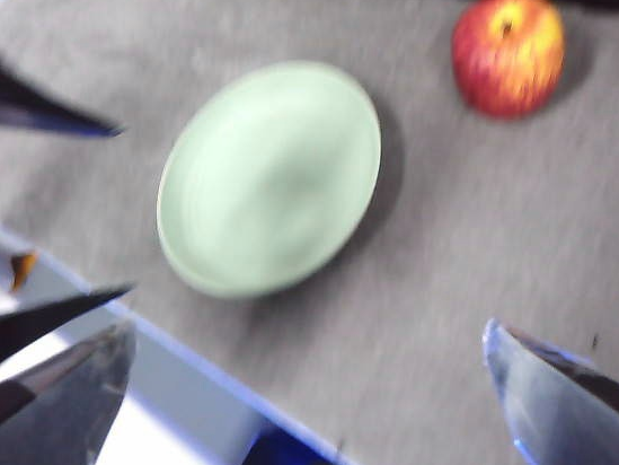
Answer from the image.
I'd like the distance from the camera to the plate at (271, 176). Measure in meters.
~0.434 m
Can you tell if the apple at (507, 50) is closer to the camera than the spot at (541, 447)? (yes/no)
no
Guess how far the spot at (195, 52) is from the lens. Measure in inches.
~21.3 in
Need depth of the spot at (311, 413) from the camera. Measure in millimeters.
~339 mm
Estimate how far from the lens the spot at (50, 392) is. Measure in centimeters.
~9.4 cm
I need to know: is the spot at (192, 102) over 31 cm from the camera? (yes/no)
yes
